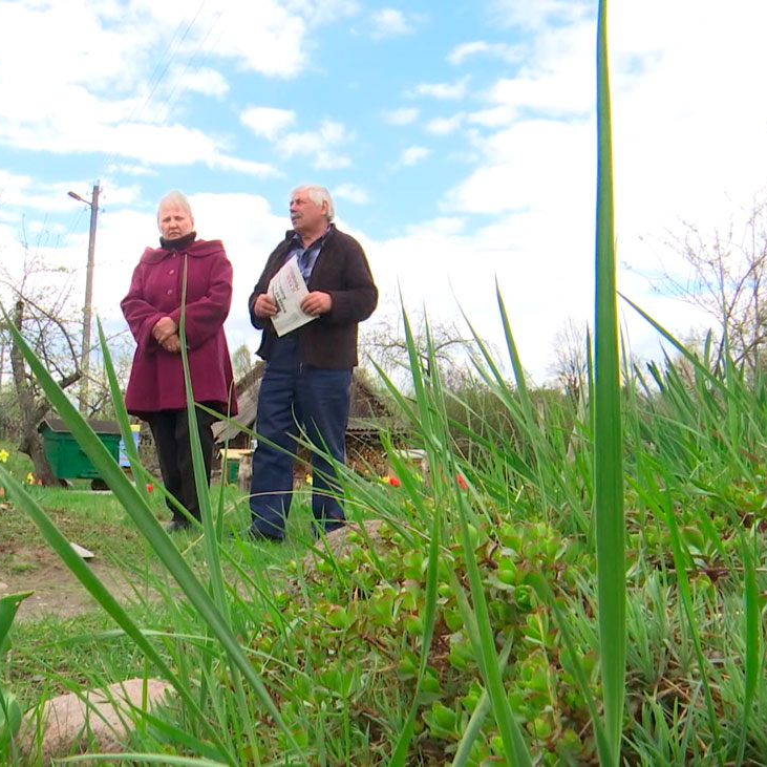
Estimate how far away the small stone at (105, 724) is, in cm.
129.8
